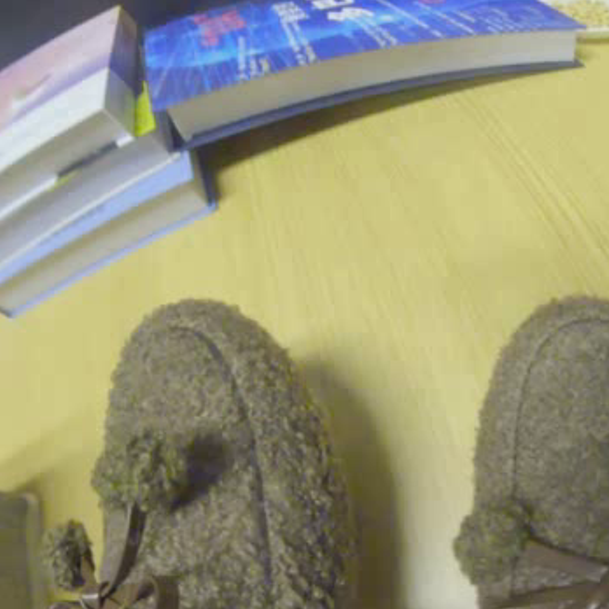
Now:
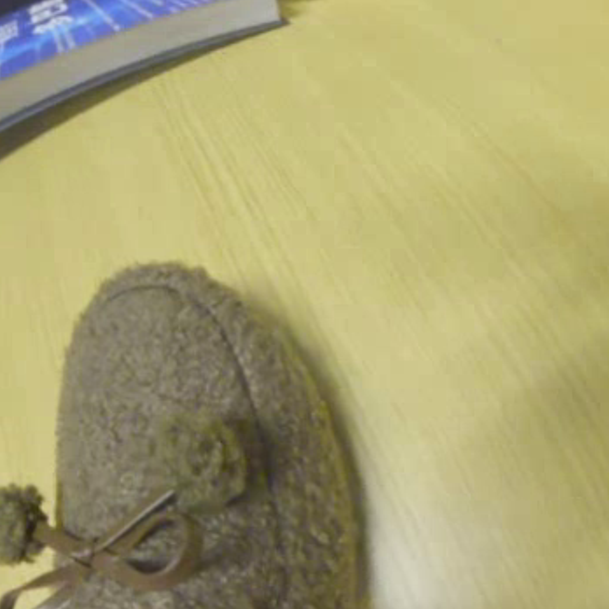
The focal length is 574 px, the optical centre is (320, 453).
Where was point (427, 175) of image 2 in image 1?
out of view
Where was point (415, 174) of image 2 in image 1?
out of view
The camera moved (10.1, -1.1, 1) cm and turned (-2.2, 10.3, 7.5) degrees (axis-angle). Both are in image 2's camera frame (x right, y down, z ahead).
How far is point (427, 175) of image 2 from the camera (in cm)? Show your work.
Match in image 1: out of view, so can't triangulate
Depth ≈ 21.8 cm
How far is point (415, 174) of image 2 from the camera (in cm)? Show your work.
Match in image 1: out of view, so can't triangulate
Depth ≈ 21.9 cm
